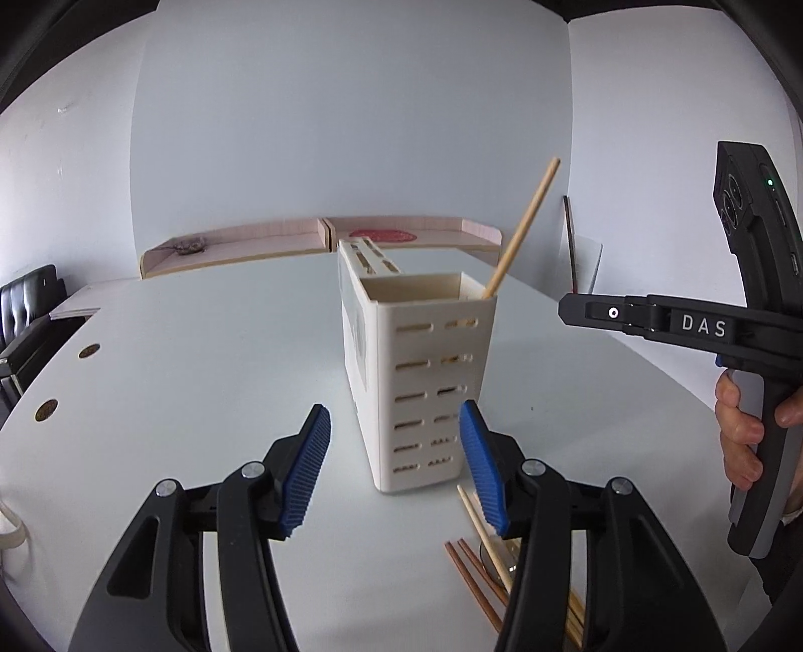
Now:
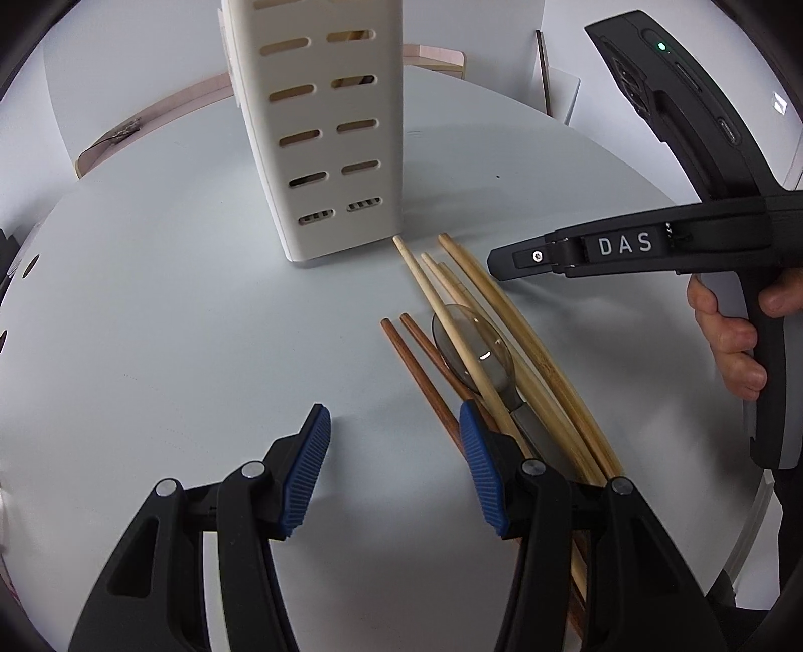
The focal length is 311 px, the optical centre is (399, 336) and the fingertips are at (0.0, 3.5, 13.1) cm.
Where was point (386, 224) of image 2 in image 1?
[451, 473]
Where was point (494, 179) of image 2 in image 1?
[529, 412]
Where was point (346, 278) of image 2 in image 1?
[420, 509]
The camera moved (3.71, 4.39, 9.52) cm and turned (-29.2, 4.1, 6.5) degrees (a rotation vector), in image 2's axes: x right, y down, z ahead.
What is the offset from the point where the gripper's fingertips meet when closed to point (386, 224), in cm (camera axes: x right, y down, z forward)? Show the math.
In image 1: (451, 473)
Lens distortion: too large to triangulate
Depth ≈ 17.6 cm
Right of the camera ≈ -0.8 cm
Down from the camera ≈ -6.6 cm
Offset = (right, down, depth) - fingertips = (-0.8, -6.6, 17.6) - (0.0, 3.5, 13.1) = (-0.8, -10.1, 4.5) cm
Between the fingers? no
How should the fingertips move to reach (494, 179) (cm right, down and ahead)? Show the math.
In image 1: (529, 412)
Lens distortion: too large to triangulate
Depth ≈ 24.6 cm
Right of the camera ≈ 8.6 cm
Down from the camera ≈ -14.3 cm
Offset = (right, down, depth) - fingertips = (8.6, -14.3, 24.6) - (0.0, 3.5, 13.1) = (8.6, -17.8, 11.5) cm
Between the fingers? no
